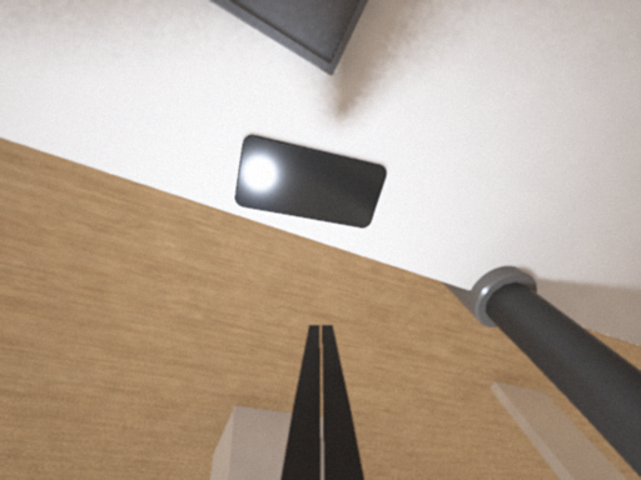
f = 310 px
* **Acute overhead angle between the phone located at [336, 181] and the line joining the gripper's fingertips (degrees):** 15 deg
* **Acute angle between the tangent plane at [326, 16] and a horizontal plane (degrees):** 0 deg
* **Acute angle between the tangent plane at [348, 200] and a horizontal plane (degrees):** 0 deg
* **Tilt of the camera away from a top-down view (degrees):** 26 deg
